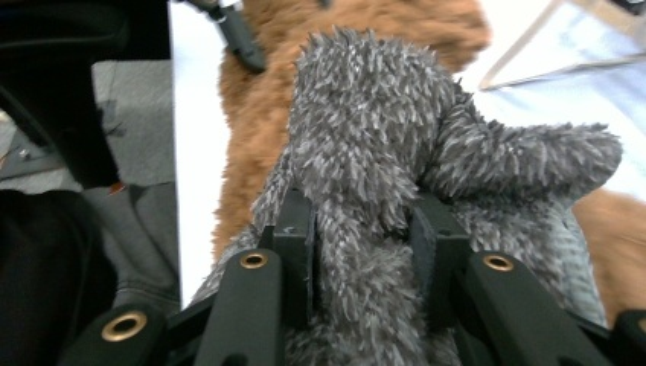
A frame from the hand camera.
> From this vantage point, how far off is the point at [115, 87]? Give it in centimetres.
145.8
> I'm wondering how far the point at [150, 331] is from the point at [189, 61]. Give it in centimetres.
37.3
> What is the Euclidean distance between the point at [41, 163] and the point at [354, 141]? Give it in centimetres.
147.3
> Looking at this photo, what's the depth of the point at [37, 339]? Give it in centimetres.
23.7
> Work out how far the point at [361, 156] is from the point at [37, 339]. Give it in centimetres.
28.7
